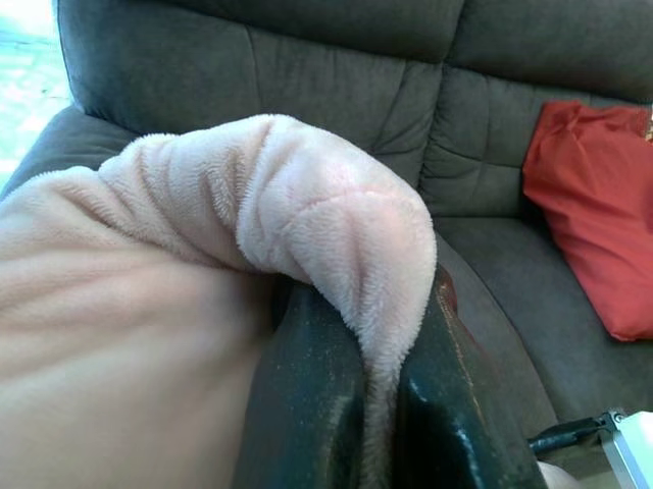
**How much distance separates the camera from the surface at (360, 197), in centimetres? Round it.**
6 centimetres.

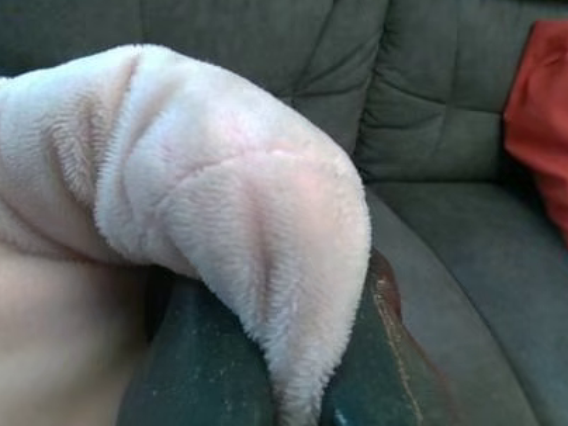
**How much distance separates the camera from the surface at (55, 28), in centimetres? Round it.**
63 centimetres.

